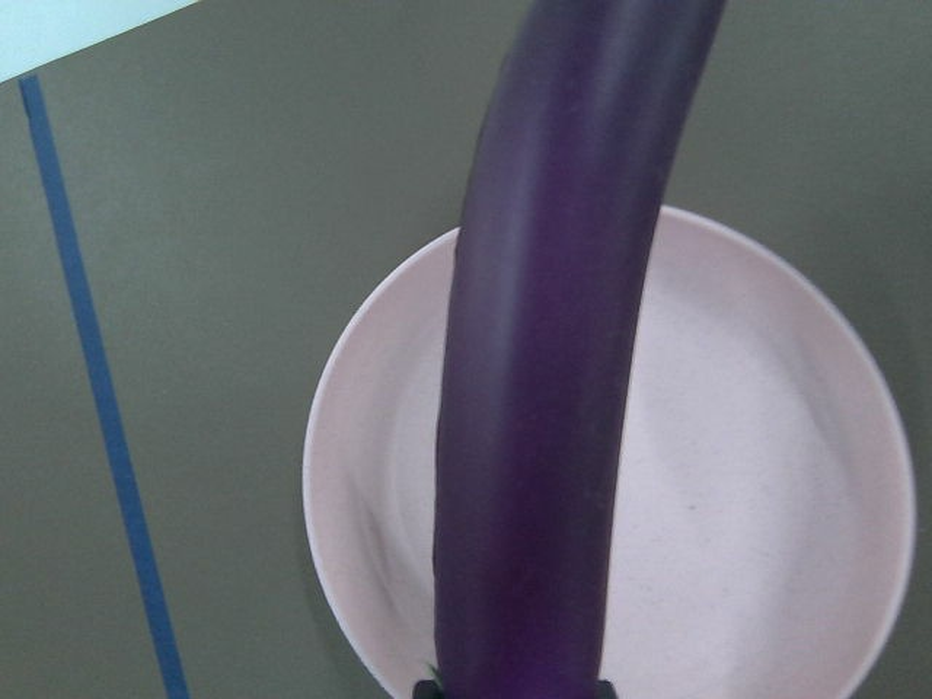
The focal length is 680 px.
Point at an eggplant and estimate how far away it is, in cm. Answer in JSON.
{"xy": [600, 73], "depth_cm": 11.6}
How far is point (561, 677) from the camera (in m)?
0.131
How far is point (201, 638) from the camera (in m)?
0.282
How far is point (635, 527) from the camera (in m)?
0.244
